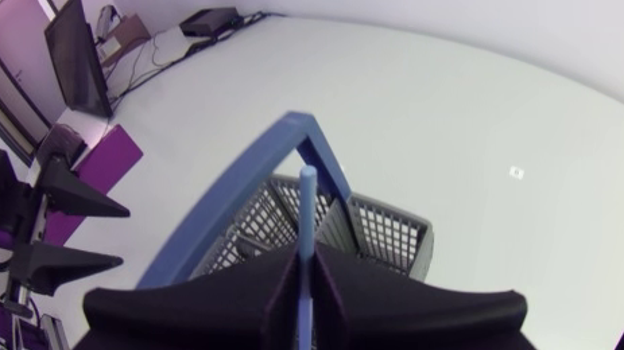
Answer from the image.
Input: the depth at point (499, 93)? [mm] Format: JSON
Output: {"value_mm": 403}
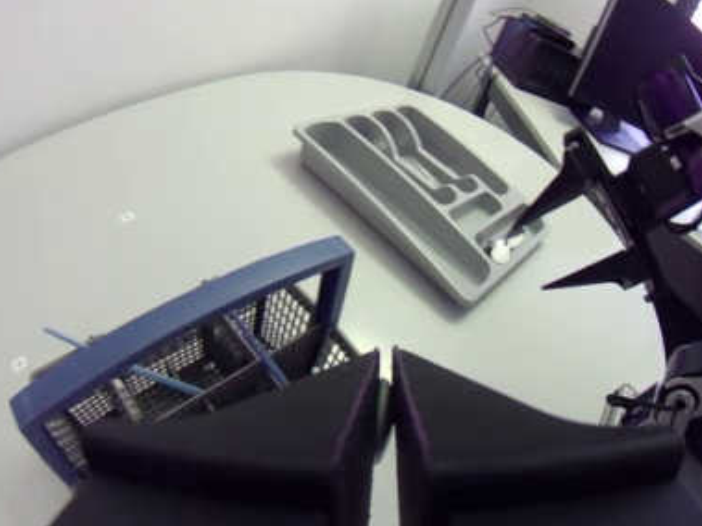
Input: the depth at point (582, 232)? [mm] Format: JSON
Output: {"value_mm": 734}
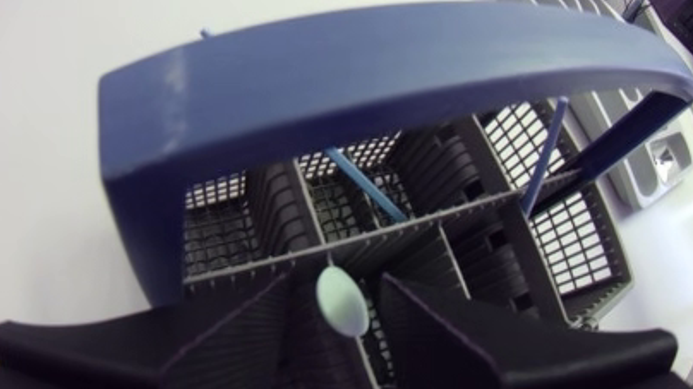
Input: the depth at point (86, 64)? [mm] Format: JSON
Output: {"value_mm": 264}
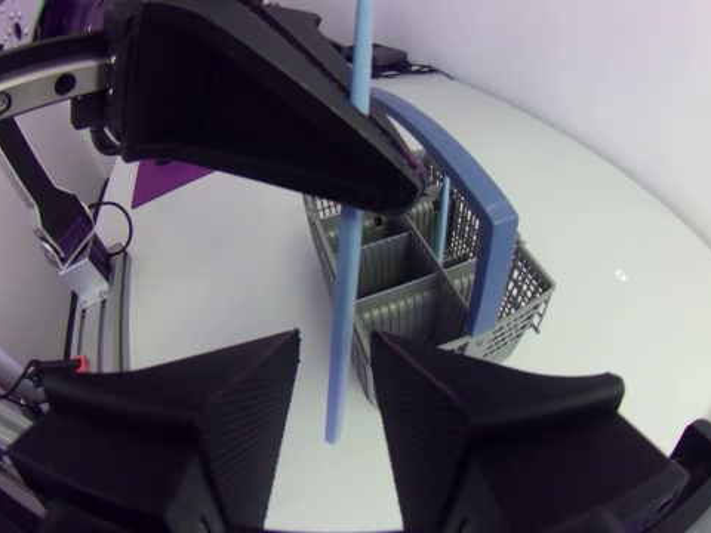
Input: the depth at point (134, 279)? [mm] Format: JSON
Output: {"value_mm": 440}
